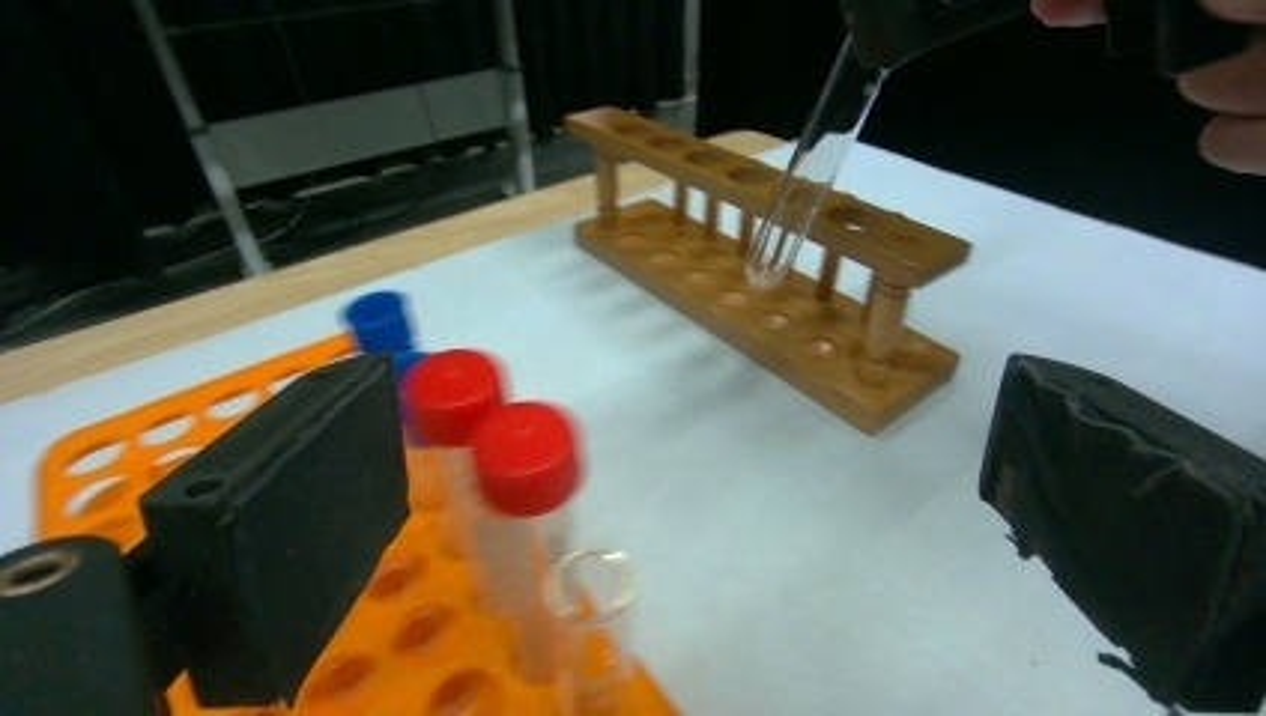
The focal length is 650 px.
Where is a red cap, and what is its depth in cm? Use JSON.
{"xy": [524, 437], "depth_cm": 11.8}
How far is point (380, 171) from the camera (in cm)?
213.5
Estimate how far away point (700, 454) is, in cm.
28.5
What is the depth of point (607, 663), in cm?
15.9
